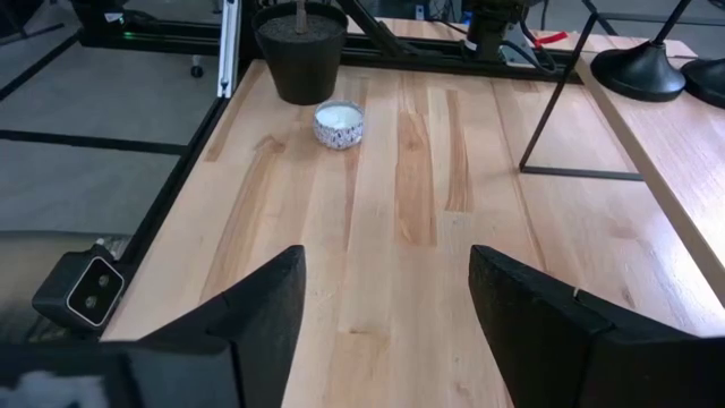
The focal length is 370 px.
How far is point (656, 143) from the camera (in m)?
0.25
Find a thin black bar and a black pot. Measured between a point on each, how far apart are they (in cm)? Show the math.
Thin black bar: pixel (74, 141), depth ≈ 166.8 cm
Black pot: pixel (303, 62), depth ≈ 45.0 cm
Gap across the image ≈ 123.7 cm
Depth gap = 166.8 - 45.0 = 121.8 cm
Straight-line distance = sqrt(gap across the image^2 + depth gap^2) = sqrt(123.7^2 + 121.8^2) = 173.6 cm
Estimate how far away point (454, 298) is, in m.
0.33
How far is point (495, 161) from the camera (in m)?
0.45
